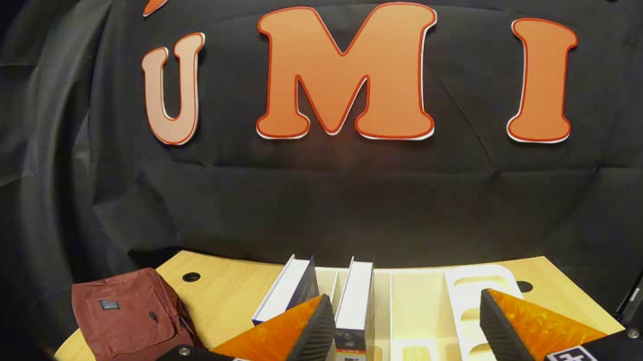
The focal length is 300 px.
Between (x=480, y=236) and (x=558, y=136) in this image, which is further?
(x=480, y=236)

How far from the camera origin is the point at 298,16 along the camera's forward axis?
1.697 feet

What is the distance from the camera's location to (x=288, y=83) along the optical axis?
22.04 inches

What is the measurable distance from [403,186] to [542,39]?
474 millimetres

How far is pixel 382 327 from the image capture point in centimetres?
44.3

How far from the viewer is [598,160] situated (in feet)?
1.45

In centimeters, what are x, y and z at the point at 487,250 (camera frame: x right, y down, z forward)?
(40.3, 20.6, 62.2)

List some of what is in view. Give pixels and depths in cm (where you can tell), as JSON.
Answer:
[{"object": "white-spined book", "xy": [357, 343], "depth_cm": 23.8}, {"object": "schoolbag", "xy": [127, 320]}]

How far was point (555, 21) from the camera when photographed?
0.37 m

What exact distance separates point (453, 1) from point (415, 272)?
579 millimetres

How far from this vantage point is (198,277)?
2.321 feet

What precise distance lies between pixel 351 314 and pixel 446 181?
0.41 metres

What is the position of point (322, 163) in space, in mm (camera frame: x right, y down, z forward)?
(2, -39, 603)

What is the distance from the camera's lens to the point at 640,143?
0.38 meters

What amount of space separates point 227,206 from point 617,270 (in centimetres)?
118.3

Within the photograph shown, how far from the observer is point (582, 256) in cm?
53.0

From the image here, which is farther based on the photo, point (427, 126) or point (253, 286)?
point (253, 286)
